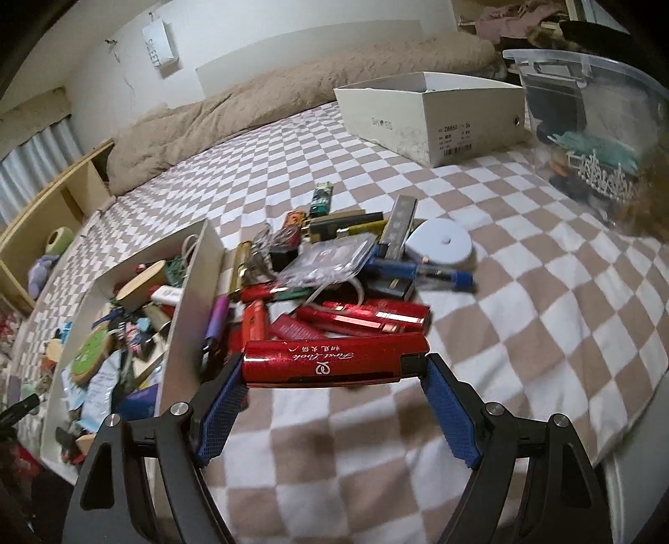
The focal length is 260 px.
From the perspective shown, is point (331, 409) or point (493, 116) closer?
point (331, 409)

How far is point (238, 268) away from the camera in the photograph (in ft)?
0.85

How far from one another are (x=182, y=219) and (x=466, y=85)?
65.9 cm

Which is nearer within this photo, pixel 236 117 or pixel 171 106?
pixel 236 117

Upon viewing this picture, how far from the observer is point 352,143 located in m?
0.47

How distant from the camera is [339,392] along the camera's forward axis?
5.95 inches

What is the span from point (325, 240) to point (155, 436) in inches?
9.15

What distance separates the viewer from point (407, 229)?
0.22 meters

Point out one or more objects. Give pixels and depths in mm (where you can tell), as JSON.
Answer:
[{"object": "clear plastic bin", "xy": [594, 126]}, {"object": "white tape measure", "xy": [443, 243], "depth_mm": 200}, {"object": "white shoebox", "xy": [431, 117], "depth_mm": 269}, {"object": "clear plastic case", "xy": [330, 260]}]

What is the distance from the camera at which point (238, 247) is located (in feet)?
0.93

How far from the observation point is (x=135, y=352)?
18.8 cm

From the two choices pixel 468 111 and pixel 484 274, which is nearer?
pixel 484 274

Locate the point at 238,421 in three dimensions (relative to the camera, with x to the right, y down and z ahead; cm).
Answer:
(-6.8, 9.2, 15.2)

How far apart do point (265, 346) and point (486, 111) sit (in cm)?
43.3

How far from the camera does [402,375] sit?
0.10 m

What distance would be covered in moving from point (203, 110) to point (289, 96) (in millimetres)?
402

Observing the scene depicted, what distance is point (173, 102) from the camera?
862 mm

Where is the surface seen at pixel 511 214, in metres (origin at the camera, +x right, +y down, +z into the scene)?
(0.186, -0.078, 0.222)
